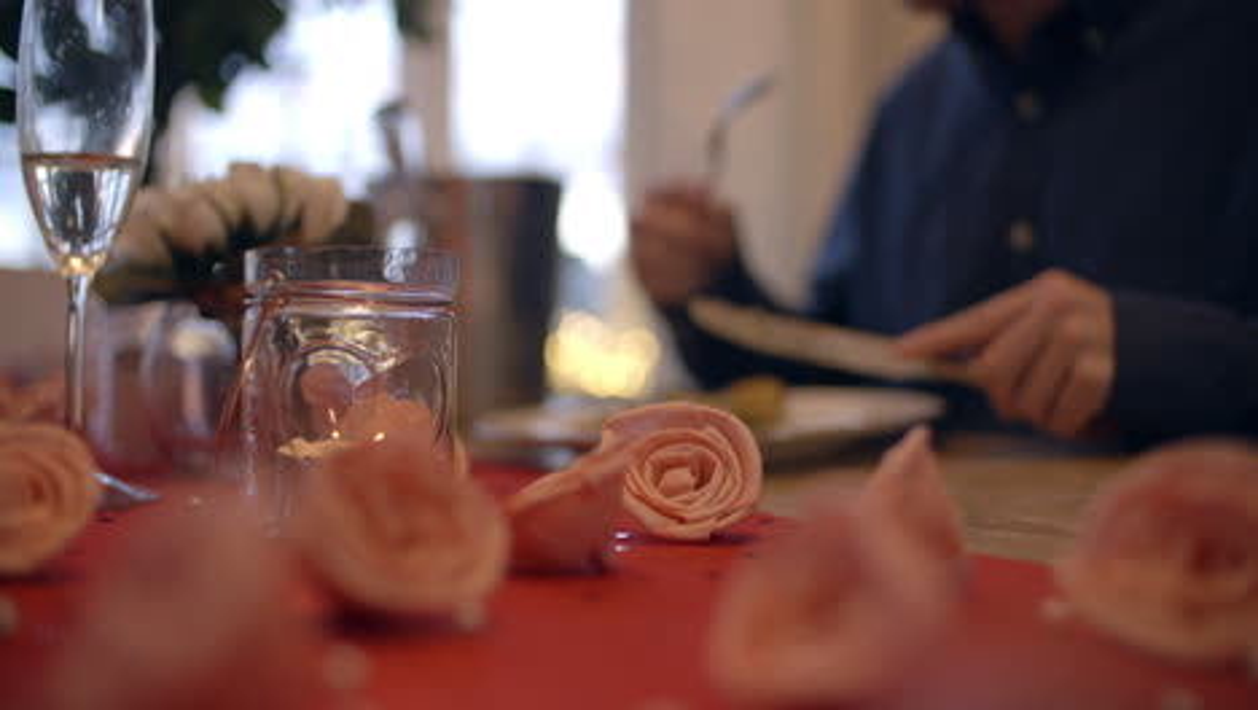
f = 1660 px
the clear glass jar at column 342, row 359 z distance from camera (m)	0.614
distance between the cutlery at column 818, row 342 and the clear glass jar at column 342, row 359 (m)	0.361
the cutlery at column 818, row 342 distance to camera (m)	0.908
measured depth of point column 313, row 383 (m)	0.615
shallower of point column 1210, row 106 and point column 538, row 517	point column 538, row 517
point column 1017, row 146 depth from viewpoint (m)	1.166
measured distance point column 1017, row 146 to point column 313, row 383 (m)	0.693
